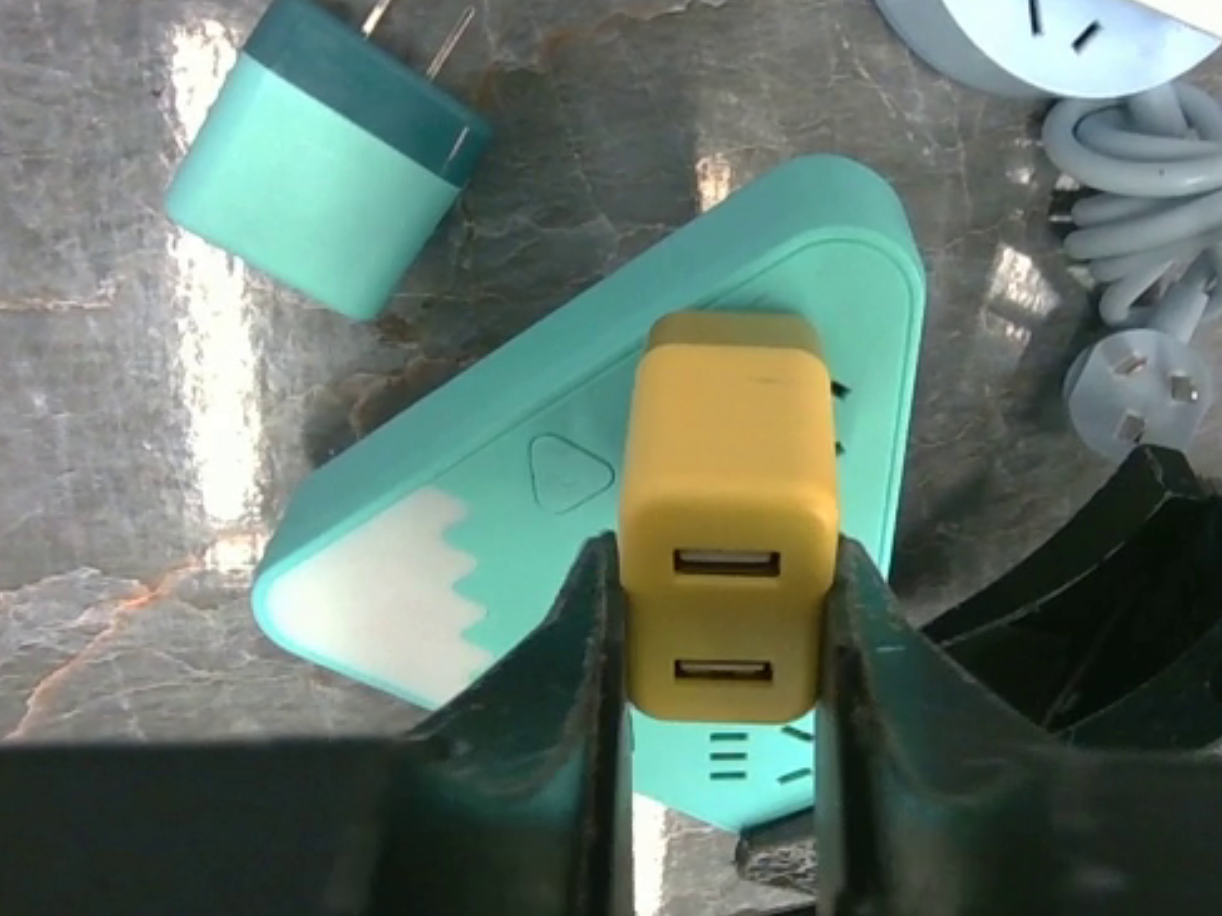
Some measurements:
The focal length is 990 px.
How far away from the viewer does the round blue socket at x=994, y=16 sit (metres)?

Roughly 0.197 m.

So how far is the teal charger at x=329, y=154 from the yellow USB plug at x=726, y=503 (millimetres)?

roughly 105 mm

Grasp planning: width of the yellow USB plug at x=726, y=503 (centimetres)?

2.6 cm wide.

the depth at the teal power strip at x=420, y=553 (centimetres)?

The depth is 16.8 cm.

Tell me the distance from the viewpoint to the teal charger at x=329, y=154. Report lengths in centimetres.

Maybe 16.9 cm.

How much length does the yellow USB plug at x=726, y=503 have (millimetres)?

It measures roughly 55 mm.

